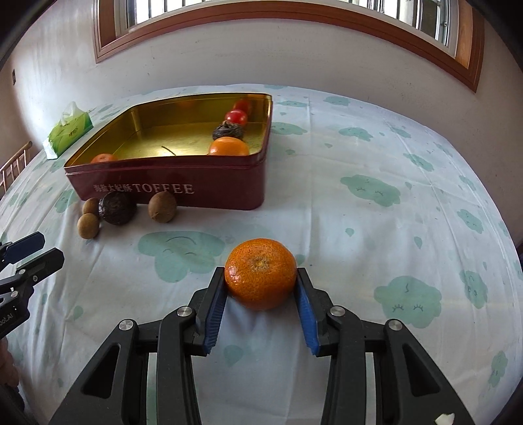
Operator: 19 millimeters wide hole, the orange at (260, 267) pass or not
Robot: no
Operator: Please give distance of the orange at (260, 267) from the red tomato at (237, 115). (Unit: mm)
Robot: 220 millimeters
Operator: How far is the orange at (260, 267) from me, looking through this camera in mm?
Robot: The orange at (260, 267) sits about 100 millimeters away.
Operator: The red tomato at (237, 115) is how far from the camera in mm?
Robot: Somewhere near 242 millimeters.
